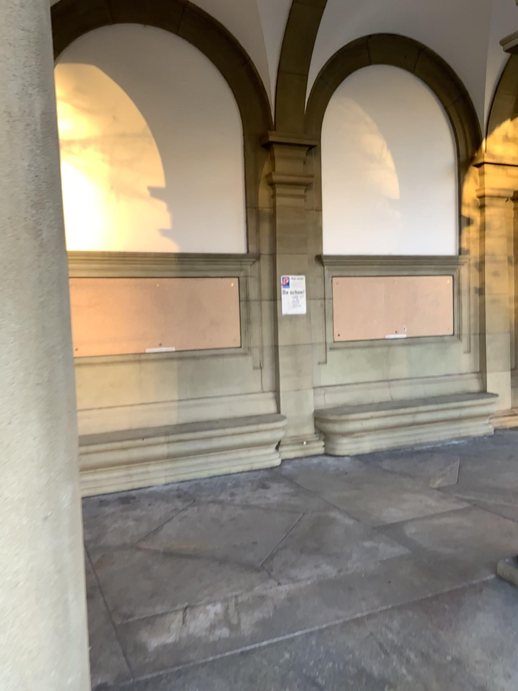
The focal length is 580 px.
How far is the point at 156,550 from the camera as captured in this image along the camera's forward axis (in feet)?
12.9

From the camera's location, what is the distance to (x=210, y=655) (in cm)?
273

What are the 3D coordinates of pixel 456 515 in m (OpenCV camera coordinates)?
(1.51, 1.36, 4.41)

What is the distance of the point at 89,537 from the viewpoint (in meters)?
4.14

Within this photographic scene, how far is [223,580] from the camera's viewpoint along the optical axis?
11.4 ft

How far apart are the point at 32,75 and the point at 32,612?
48.0 inches

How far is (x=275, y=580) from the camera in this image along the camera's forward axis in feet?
11.4

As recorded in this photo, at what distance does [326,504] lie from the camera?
189 inches

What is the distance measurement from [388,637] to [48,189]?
261 cm

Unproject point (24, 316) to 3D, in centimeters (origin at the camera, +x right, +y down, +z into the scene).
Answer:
(-53, -5, 130)

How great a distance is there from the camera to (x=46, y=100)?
1349 millimetres

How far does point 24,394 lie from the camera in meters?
1.30

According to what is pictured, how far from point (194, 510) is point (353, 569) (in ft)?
5.31

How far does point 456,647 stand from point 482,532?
147cm

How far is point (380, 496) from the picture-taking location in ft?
16.3

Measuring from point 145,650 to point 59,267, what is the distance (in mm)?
2196

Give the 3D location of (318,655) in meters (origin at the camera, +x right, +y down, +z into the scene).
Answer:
(0.28, 1.49, 2.70)

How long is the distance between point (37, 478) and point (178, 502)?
3819 millimetres
